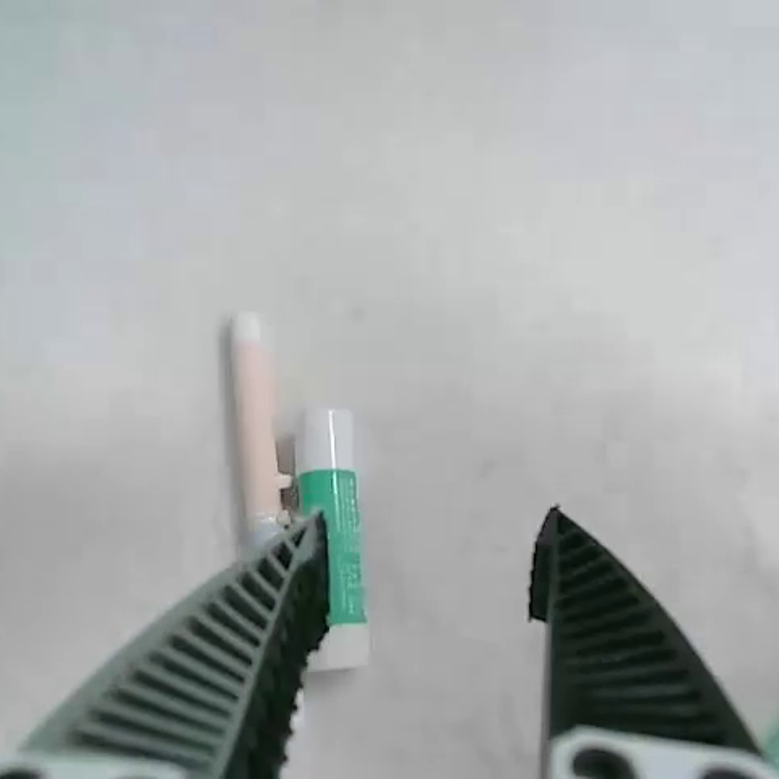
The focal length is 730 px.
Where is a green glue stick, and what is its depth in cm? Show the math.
Pixel: (327, 479)
Edges: (323, 410), (340, 668)
Span in the image = √((340 - 323)² + (668 - 410)²) = 259 px
Physical span ≈ 8.2 cm
Distance = focal length × physical span / span in the image = 730 × 8.2 / 259 = 23.1 cm
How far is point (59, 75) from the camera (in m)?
0.304
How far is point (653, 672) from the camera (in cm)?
8.9
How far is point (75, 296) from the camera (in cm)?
26.9
